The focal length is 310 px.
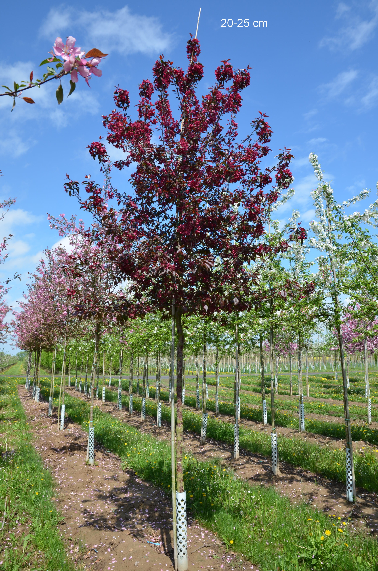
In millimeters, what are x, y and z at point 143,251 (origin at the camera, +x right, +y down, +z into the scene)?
(-600, -456, 4121)

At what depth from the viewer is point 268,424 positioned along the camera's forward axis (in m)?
14.7

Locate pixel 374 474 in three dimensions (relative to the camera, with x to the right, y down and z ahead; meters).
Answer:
(4.57, 4.66, 7.63)

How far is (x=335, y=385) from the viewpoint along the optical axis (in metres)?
30.4

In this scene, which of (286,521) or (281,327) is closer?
(286,521)

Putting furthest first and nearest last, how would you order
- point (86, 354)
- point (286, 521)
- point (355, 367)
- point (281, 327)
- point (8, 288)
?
point (355, 367)
point (86, 354)
point (8, 288)
point (281, 327)
point (286, 521)

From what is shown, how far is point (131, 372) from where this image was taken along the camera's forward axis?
20.3 meters

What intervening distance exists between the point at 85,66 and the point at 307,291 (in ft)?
19.4

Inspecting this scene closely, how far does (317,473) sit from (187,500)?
14.3 ft

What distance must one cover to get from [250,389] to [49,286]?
22732 millimetres

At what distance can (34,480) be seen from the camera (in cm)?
678

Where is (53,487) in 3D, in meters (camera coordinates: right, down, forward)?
(-3.10, 4.64, 7.12)

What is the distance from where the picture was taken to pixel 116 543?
4895 mm

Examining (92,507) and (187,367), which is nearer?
(92,507)

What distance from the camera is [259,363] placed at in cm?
6725

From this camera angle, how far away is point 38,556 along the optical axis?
4500 millimetres

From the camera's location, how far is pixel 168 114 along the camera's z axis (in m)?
4.83

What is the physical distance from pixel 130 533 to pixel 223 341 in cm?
872

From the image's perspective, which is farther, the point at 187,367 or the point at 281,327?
the point at 187,367

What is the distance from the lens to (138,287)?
4.70 meters

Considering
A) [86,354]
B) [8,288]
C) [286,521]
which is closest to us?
[286,521]

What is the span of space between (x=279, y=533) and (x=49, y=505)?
412 centimetres

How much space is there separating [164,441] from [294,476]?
4.37 m
